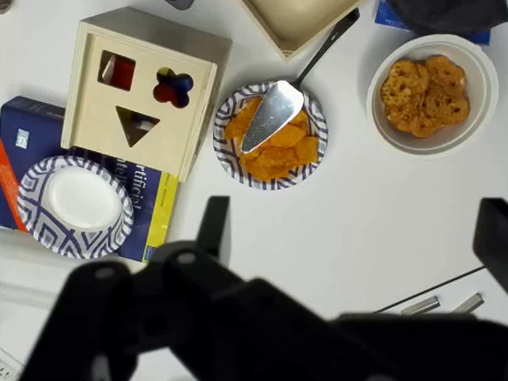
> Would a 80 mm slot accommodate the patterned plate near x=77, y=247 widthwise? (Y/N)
N
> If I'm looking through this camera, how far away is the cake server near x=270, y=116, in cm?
58.0
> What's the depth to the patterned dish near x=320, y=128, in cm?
59.2
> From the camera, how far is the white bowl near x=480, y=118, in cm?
55.6
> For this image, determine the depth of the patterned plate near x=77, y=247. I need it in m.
0.638
